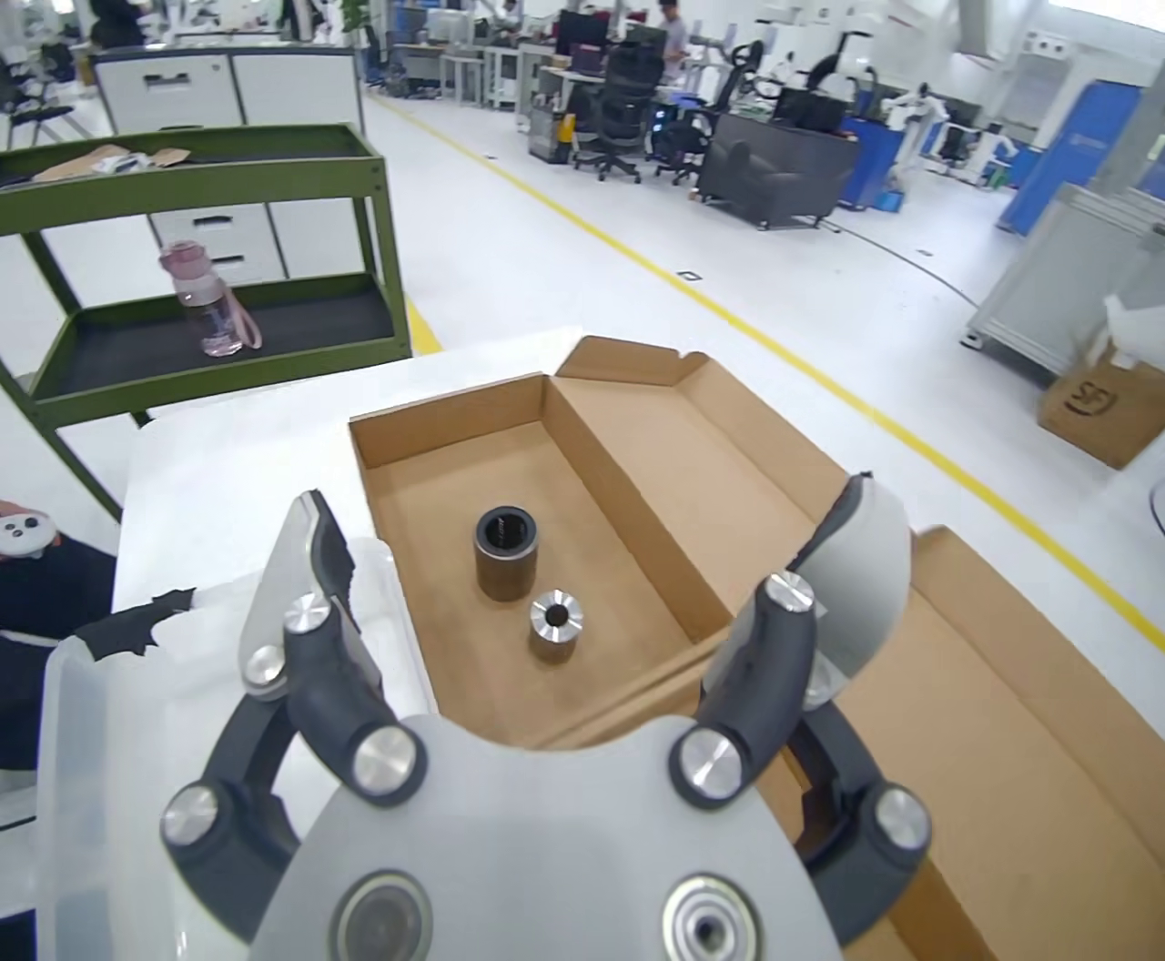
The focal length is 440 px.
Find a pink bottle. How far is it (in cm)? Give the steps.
Location: (224, 325)
Edges: (182, 241), (236, 352)
Span in pixels = sqrt((236 - 182)^2 + (352 - 241)^2) = 123 px
Physical span: about 21.7 cm
Depth = focal length * physical span / span in pixels = 440 * 21.7 / 123 = 77.6 cm
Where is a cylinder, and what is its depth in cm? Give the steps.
Location: (507, 531)
Edges: (506, 506), (506, 601)
Span in pixels = 601 - 506 = 95 px
Physical span: about 8.1 cm
Depth = focal length * physical span / span in pixels = 440 * 8.1 / 95 = 37.5 cm
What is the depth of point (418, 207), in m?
2.836
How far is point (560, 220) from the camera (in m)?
2.940
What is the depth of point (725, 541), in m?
0.370
